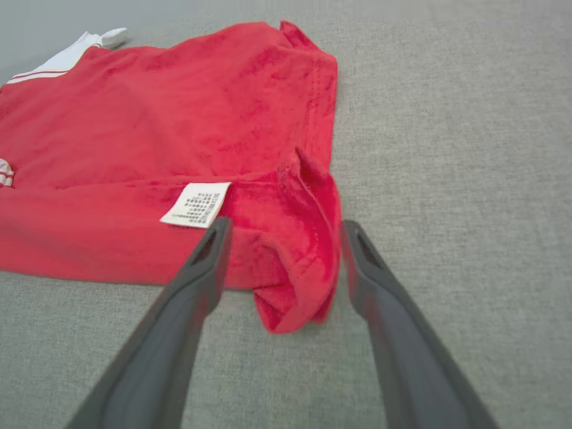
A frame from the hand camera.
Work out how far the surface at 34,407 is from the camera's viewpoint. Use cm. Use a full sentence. The surface at 34,407 has a depth from the camera of 15.0 centimeters.
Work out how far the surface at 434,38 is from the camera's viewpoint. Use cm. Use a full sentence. The surface at 434,38 has a depth from the camera of 20.9 centimeters.
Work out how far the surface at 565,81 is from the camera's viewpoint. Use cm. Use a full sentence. The surface at 565,81 has a depth from the camera of 16.5 centimeters.
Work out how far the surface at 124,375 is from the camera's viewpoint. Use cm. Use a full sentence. The surface at 124,375 has a depth from the camera of 5.7 centimeters.
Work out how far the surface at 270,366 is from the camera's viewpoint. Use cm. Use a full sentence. The surface at 270,366 has a depth from the camera of 13.1 centimeters.
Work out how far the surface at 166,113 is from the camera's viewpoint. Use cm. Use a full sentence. The surface at 166,113 has a depth from the camera of 21.6 centimeters.
